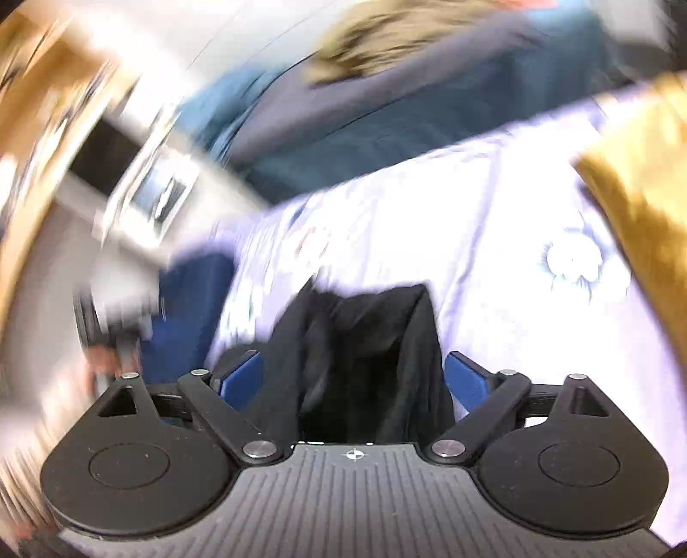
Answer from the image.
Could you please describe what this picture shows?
A gripper with blue pads is held over dark, crumpled fabric on a pale lilac flowered sheet, with more cloth and a blurry room in the background.
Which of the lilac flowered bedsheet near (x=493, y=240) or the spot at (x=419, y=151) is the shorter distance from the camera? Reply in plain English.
The lilac flowered bedsheet near (x=493, y=240) is the nearer one.
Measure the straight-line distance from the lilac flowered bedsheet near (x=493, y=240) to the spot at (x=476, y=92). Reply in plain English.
Roughly 21.6 inches in a straight line.
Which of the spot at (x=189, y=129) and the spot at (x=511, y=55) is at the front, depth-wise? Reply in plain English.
Pretty sure it's the spot at (x=511, y=55).
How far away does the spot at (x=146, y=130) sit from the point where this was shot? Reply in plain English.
Depth: 34.7 inches.
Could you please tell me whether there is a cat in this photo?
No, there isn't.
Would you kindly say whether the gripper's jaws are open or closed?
They are open.
